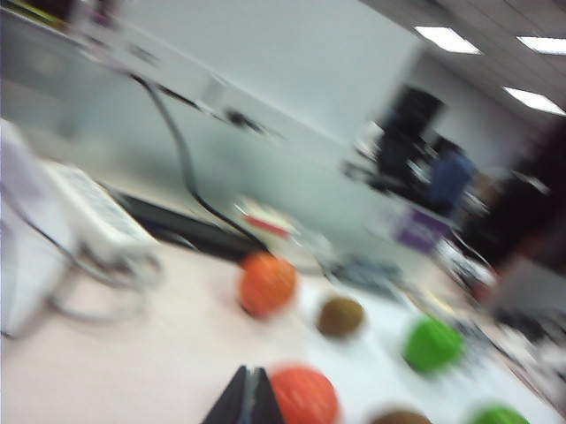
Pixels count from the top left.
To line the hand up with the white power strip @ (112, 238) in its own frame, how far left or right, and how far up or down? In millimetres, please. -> 179 left; 147 down
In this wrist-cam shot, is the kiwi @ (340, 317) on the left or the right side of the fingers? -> right
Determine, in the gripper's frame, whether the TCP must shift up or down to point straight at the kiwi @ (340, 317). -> down
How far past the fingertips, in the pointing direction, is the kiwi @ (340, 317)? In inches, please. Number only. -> 12.6
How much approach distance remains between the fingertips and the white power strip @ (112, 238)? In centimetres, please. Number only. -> 28.8
